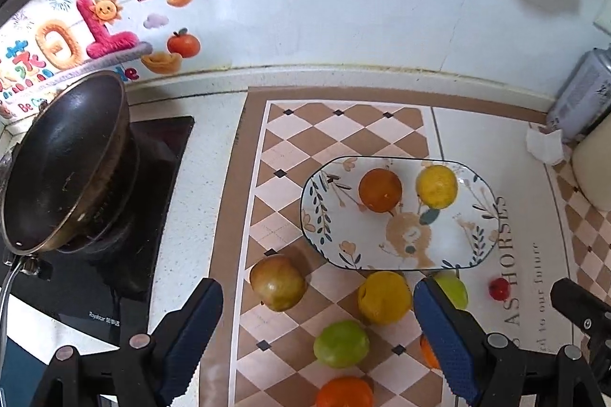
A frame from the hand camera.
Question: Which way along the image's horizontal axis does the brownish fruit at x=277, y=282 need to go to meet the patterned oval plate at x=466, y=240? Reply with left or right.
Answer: Right

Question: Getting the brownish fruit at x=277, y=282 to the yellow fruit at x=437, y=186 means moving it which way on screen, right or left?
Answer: Right

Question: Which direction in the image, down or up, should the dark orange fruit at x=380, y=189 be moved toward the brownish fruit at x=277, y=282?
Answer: Down

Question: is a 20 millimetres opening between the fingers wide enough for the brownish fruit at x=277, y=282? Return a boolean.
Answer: False

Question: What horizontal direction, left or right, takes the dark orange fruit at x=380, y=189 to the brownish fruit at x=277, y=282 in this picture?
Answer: Left

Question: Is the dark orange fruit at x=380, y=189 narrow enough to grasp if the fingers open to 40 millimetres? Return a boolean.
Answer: False

